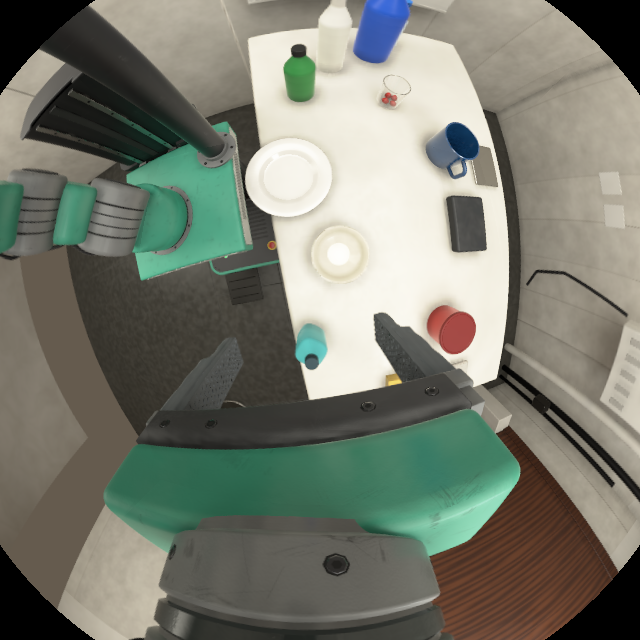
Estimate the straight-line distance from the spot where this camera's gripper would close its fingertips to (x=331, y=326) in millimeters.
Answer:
411

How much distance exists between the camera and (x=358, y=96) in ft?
1.326

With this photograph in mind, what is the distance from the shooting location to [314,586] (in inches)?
0.68

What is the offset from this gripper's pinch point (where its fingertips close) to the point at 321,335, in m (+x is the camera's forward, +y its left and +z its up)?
(0.354, -0.015, -0.020)

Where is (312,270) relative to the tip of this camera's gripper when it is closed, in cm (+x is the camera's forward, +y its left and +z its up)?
(36.3, 0.6, 13.2)

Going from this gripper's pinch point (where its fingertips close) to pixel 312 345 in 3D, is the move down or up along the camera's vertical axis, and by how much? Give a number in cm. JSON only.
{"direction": "down", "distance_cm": 3.7}

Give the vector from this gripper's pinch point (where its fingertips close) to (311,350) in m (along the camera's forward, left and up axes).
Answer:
(0.292, 0.006, -0.047)

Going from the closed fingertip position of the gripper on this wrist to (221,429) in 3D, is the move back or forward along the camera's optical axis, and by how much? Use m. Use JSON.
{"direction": "back", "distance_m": 0.121}

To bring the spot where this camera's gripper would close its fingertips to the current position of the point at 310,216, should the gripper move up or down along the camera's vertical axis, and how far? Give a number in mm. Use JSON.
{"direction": "up", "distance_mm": 254}

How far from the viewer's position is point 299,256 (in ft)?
1.758

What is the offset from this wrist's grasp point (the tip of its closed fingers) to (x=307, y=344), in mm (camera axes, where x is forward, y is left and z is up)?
(300, 14, -35)

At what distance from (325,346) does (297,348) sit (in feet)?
0.197

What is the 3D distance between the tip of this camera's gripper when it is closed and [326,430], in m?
0.127

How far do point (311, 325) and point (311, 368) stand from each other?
5.44 inches

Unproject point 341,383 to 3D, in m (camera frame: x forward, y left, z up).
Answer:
(0.648, -0.061, -0.179)

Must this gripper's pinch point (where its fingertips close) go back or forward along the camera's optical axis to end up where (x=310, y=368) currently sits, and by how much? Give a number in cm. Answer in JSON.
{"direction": "forward", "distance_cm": 27.4}

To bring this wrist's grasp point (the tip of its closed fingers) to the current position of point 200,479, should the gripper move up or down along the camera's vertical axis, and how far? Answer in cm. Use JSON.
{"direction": "down", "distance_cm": 2.4}

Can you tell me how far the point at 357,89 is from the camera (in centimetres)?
39.6

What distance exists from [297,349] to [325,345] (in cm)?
6.0

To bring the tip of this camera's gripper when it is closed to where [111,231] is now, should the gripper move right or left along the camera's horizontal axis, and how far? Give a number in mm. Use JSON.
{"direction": "left", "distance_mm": 299}
